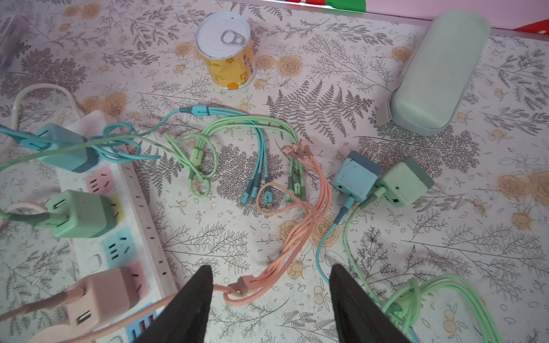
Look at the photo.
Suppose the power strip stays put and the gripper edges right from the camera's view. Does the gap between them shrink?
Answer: no
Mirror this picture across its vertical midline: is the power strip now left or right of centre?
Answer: right
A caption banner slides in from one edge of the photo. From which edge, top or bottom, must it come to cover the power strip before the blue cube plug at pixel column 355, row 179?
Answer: bottom
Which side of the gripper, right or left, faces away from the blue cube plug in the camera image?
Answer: left
